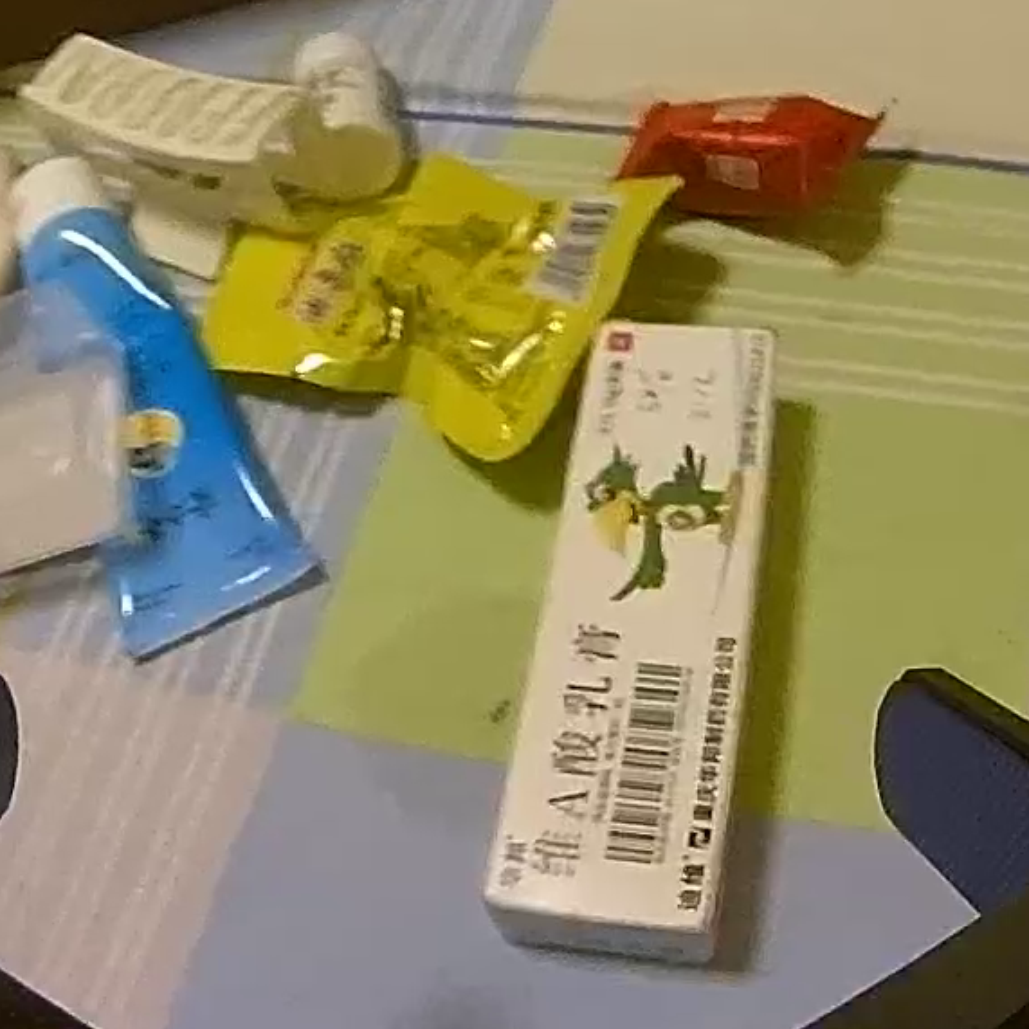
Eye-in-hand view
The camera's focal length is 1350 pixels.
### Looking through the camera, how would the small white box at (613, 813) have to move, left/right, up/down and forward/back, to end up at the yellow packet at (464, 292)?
left by 2.4 cm; up by 9.2 cm; forward by 8.7 cm

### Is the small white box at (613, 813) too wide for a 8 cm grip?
nope

